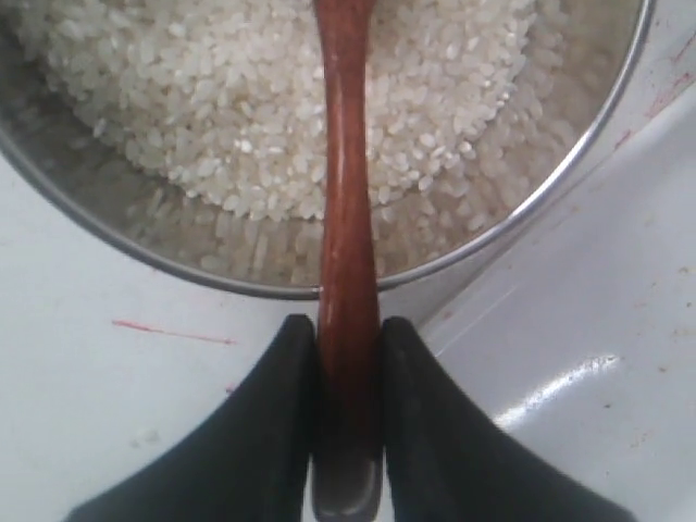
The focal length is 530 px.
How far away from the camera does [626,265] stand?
0.677 ft

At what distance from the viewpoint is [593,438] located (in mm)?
220

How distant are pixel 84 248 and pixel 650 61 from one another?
0.198 metres

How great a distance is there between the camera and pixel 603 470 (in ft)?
0.737

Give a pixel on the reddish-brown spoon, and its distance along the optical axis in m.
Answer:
(346, 208), 0.104 m

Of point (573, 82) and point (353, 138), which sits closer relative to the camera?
point (353, 138)

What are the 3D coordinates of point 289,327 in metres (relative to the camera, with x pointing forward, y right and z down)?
(0.112, -0.012, 0.019)

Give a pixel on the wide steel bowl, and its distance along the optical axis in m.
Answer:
(593,135), 0.116 m

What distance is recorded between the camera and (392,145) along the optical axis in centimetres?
14.0

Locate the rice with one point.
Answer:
[251,98]

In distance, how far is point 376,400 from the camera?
0.105 m

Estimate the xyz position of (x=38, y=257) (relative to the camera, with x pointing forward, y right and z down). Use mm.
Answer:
(156, -89, 6)

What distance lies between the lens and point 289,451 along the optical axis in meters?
0.075

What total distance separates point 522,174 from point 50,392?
150 mm

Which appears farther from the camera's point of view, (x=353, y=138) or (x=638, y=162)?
(x=638, y=162)

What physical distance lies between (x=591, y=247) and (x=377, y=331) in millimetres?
128

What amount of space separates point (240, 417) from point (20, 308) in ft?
0.366

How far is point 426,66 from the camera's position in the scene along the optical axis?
0.448 feet

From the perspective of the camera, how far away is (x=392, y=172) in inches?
5.51

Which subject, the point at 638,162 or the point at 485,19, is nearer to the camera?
the point at 485,19
